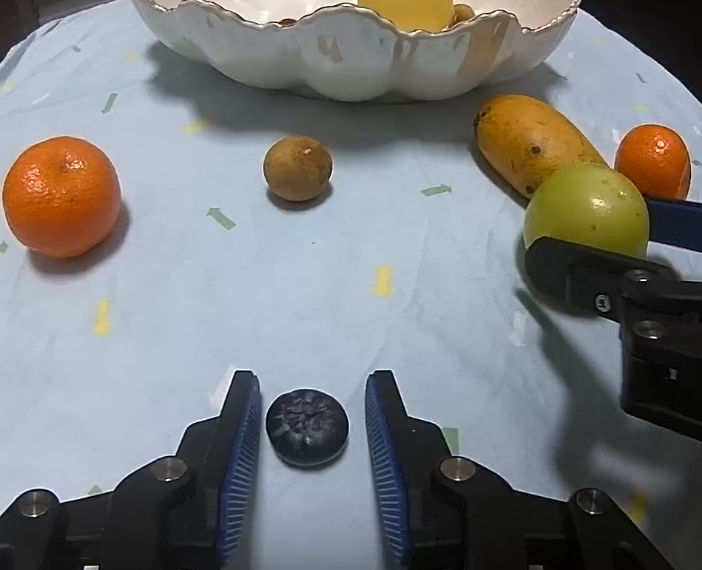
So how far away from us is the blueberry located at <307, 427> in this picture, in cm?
approx. 11.1 cm

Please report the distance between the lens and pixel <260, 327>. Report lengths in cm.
approx. 14.0 cm

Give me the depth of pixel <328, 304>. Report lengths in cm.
approx. 14.8 cm

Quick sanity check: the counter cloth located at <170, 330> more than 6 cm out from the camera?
yes

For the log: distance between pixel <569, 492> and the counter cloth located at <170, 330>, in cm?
approx. 13.2 cm

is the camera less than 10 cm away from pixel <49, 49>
no

